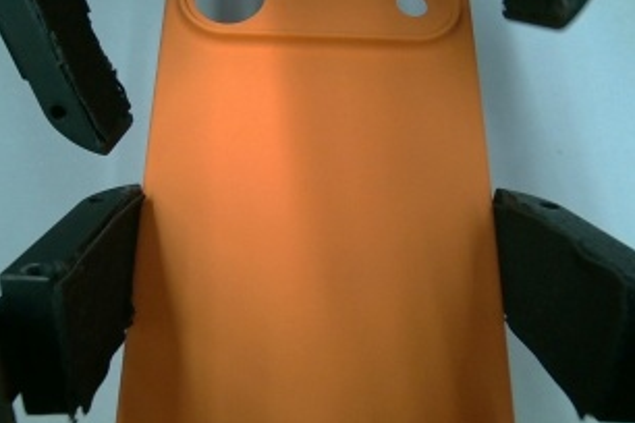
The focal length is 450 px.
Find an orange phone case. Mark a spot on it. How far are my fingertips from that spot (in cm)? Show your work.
Where the fingertips would meet: at (305, 204), depth ≈ 11.2 cm
Orange phone case: at (320, 318), depth ≈ 7.8 cm
Forward = object depth - fingertip depth = 7.8 - 11.2 = -3.4 cm
Right of the fingertips ≈ 0.0 cm
Down from the fingertips ≈ 1.8 cm
Total distance = sqrt(forward^2 + right^2 + down^2) = sqrt((-3.4)^2 + 0.0^2 + 1.8^2) = 3.8 cm
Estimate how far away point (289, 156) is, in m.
0.09
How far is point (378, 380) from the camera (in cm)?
7.6
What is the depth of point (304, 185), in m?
0.09
